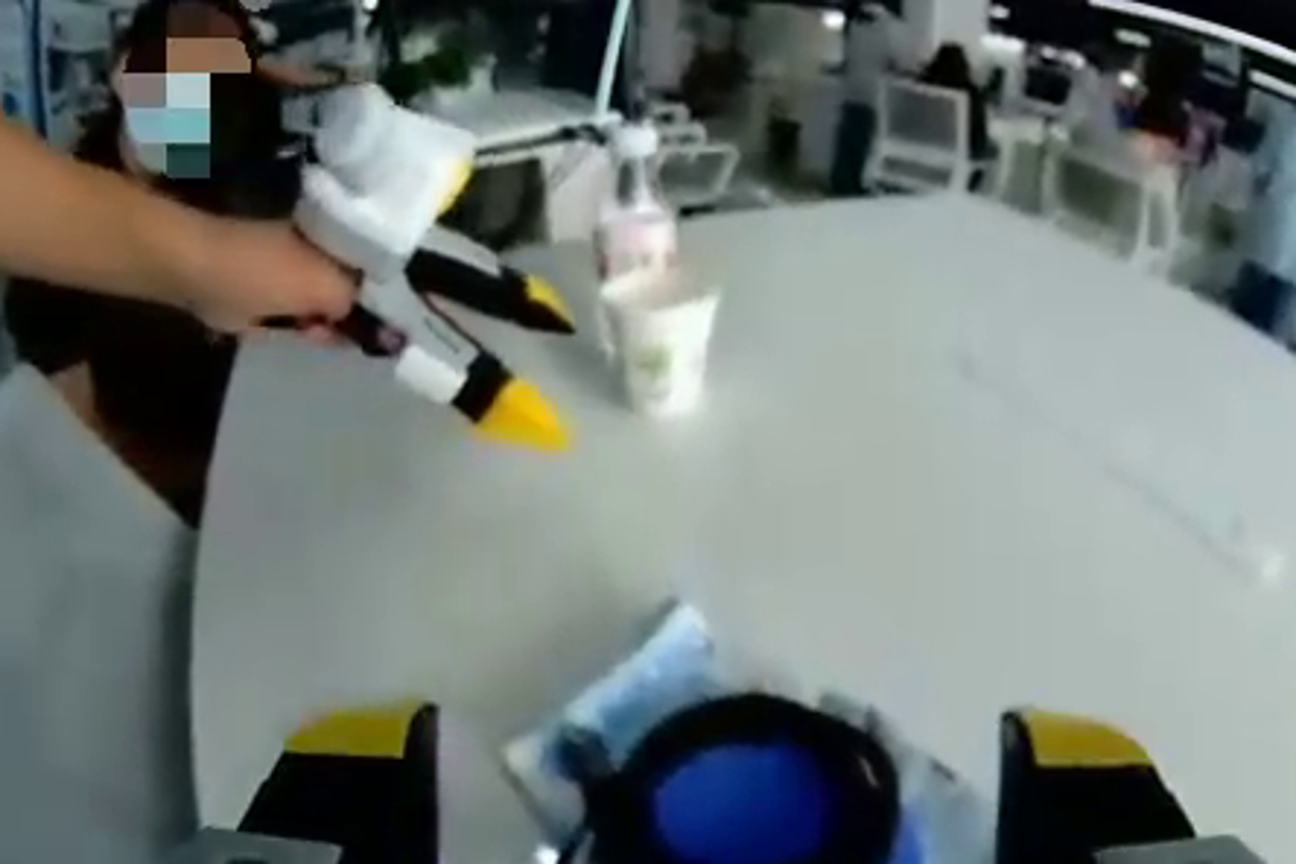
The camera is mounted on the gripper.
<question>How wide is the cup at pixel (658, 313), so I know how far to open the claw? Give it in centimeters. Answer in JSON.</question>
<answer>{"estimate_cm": 5.8}</answer>
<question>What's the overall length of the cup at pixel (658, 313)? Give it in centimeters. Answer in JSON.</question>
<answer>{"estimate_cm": 9.5}</answer>
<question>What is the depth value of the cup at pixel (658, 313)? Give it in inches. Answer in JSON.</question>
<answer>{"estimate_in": 14.1}</answer>
